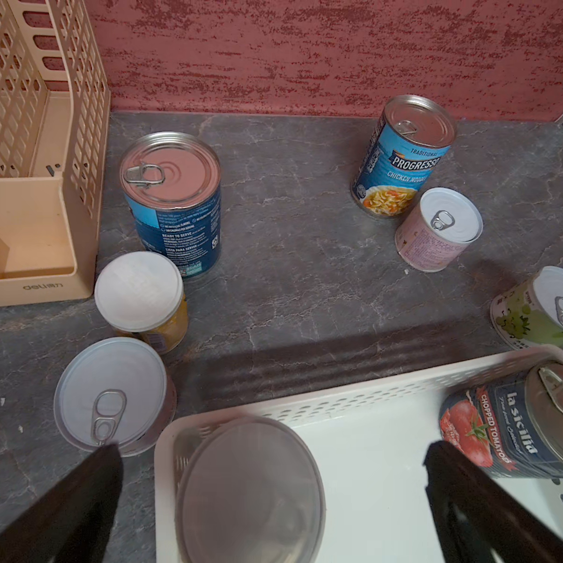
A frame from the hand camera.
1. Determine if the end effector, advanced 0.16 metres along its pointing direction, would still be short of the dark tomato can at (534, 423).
no
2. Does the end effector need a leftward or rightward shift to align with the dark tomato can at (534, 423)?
right
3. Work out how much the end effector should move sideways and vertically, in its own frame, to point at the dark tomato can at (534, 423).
right 0.176 metres, down 0.090 metres
